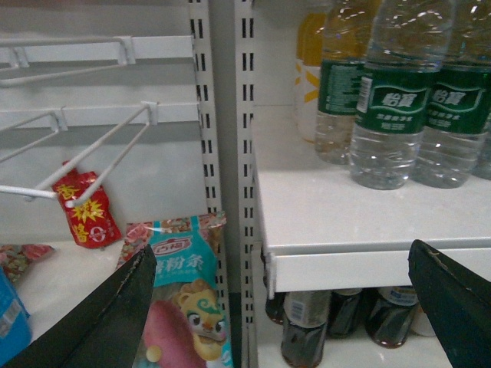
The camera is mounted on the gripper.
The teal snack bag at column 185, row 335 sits 0.351 metres from the gripper's fingertips.
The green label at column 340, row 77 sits 0.278 metres from the gripper's fingertips.
